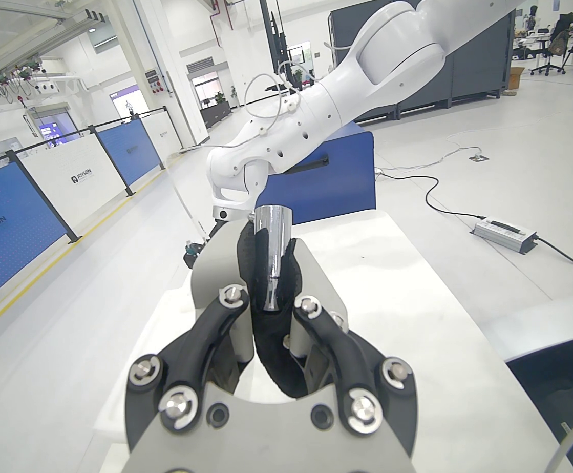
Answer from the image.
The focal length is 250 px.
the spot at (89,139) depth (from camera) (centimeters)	333.9
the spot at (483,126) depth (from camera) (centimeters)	282.6
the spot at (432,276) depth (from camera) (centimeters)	49.1
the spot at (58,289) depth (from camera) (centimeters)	196.7
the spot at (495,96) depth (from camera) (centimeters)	359.6
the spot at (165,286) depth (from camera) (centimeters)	168.0
